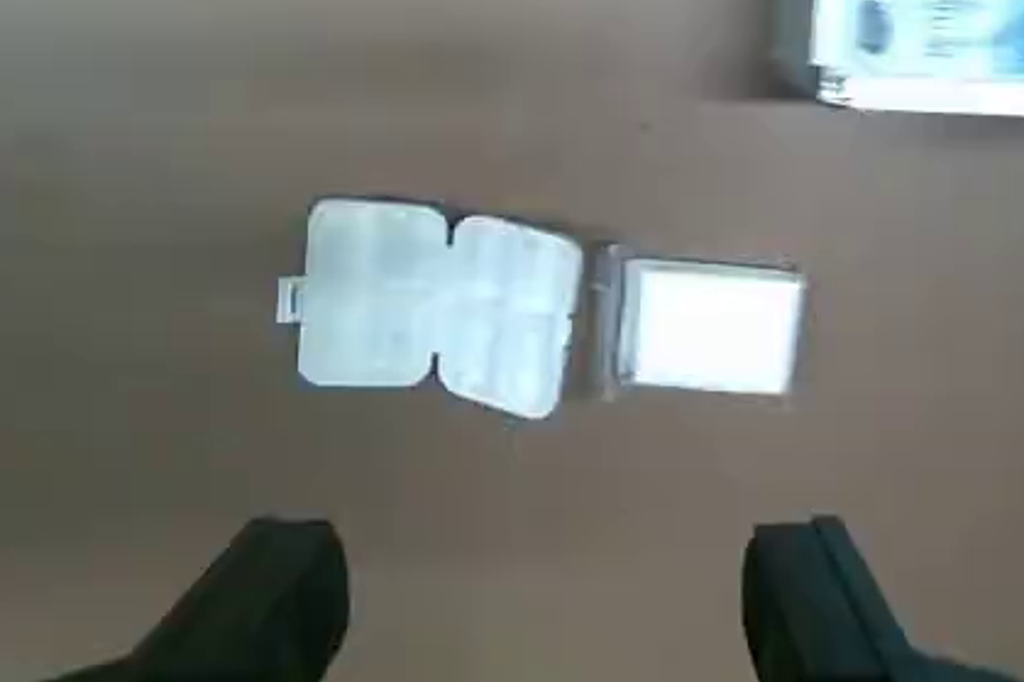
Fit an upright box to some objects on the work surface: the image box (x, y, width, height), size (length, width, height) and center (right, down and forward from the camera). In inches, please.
small white plastic case: [609, 249, 197, 147], [4.2, 2.9, 1.0], [4.3, -0.4, 21.1] in
small white plastic case: [279, 200, 305, 218], [6.5, 4.2, 1.0], [-1.9, -0.8, 21.5] in

